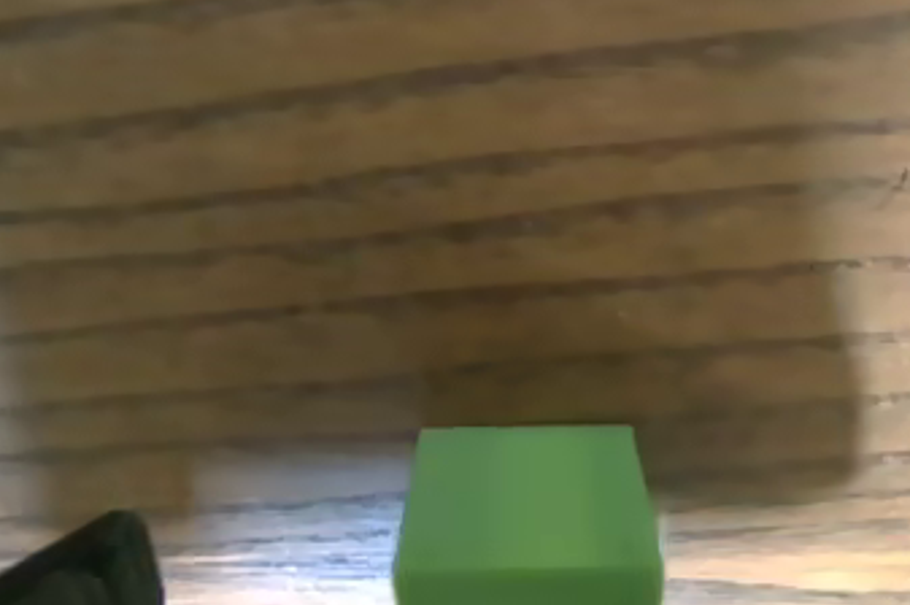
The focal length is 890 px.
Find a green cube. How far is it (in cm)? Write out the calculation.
Position in the image: (527, 584)
Opposite edges: (395, 598), (660, 591)
Size in pixels = sqrt((660 - 395)**2 + (598 - 591)**2) = 265 px
Real size ~ 2.4 cm
Depth = focal length * real size / size in pixels = 890 * 2.4 / 265 = 8.1 cm
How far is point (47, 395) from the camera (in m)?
0.11
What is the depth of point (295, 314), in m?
0.11
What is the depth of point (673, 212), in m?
0.10
